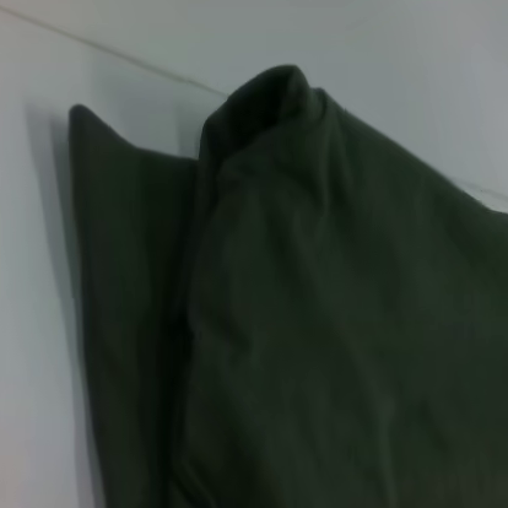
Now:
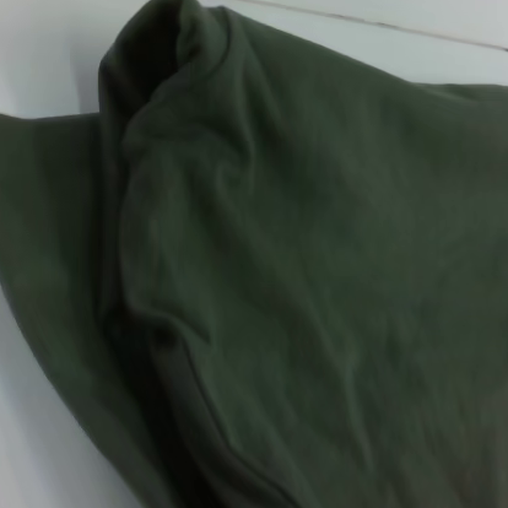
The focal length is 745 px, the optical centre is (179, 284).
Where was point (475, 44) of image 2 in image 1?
[503, 198]
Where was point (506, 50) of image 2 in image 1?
out of view
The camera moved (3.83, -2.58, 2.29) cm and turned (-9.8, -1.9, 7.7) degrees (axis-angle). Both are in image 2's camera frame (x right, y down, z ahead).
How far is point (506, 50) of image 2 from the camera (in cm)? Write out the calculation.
In image 1: out of view, so can't triangulate
Depth ≈ 45.8 cm
